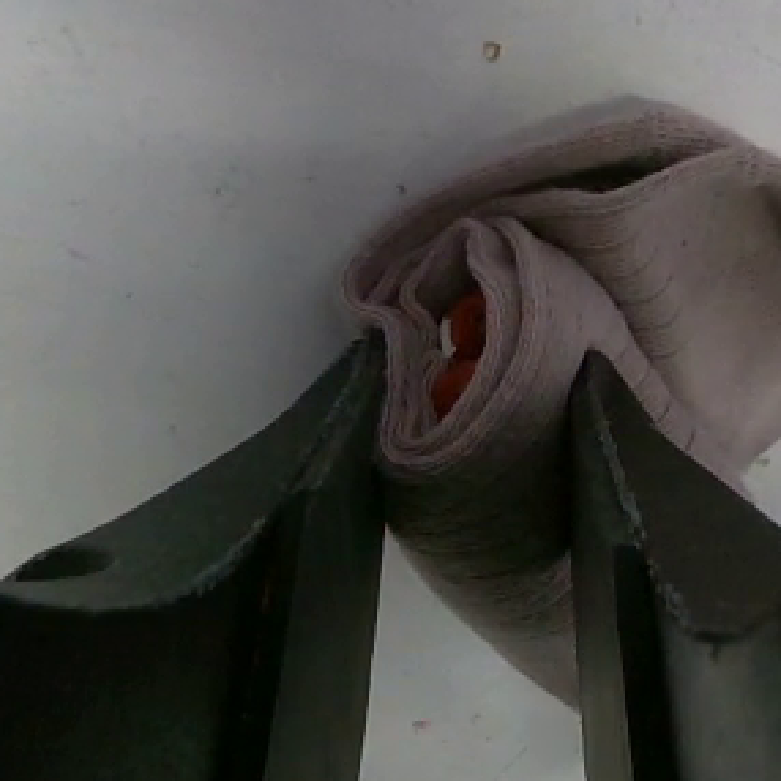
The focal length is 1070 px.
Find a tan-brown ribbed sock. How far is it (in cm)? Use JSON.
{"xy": [648, 238], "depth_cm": 14.6}
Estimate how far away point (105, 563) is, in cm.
7.4
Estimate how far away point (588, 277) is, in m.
0.145
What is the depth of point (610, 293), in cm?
14.9
